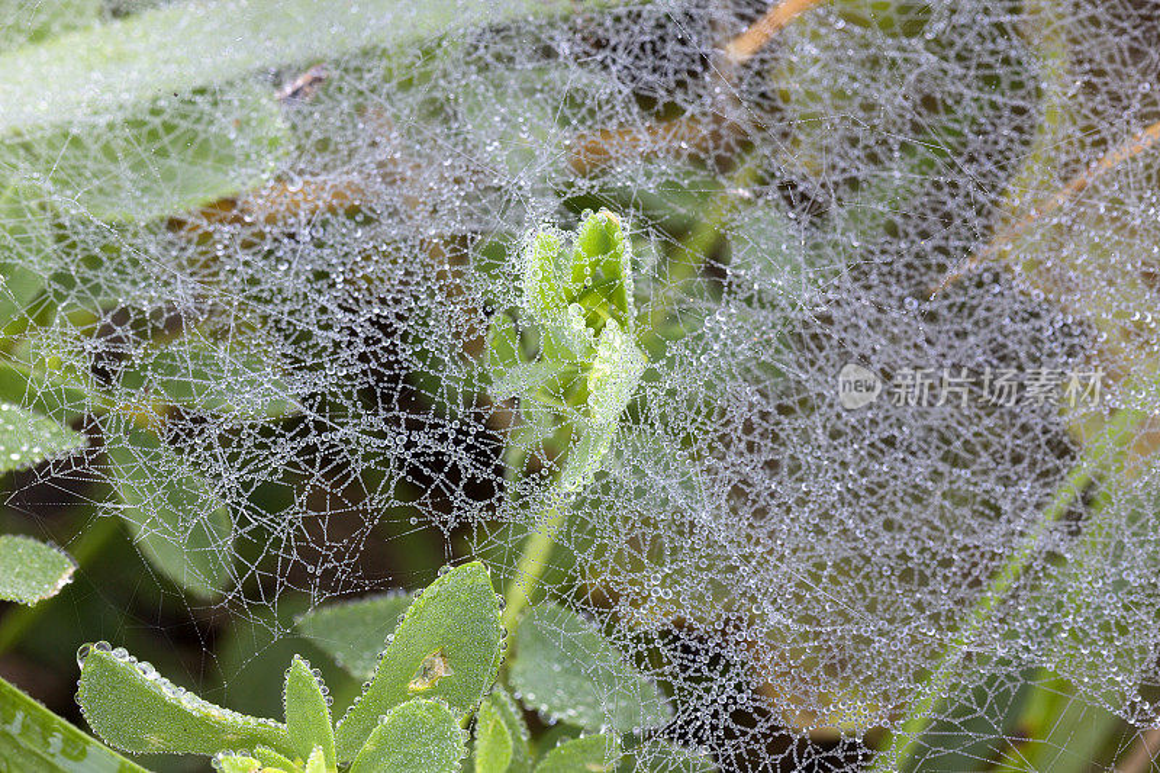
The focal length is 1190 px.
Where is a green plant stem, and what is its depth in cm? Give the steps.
Pixel: (1004, 585)
Opposite edges: (876, 770), (1128, 411)
Apparent span = sqrt((1128 - 876)^2 + (770 - 411)^2) = 439 px
Physical span: about 3.6 cm
Distance = focal length * physical span / apparent span = 1190 * 3.6 / 439 = 9.8 cm
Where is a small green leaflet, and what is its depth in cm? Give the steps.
Pixel: (434, 653)
Opposite edges: (340, 759), (493, 589)
Apparent span = sqrt((493 - 340)^2 + (759 - 589)^2) = 229 px
Physical span: about 1.4 cm
Distance = focal length * physical span / apparent span = 1190 * 1.4 / 229 = 7.3 cm
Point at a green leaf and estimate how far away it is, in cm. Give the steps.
Pixel: (160, 709)
Opposite edges: (80, 682), (289, 749)
Apparent span = sqrt((289 - 80)^2 + (749 - 682)^2) = 219 px
Physical span: about 1.3 cm
Distance = focal length * physical span / apparent span = 1190 * 1.3 / 219 = 7.1 cm
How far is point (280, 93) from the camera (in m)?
0.103
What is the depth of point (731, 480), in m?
0.091
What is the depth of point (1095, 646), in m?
0.095
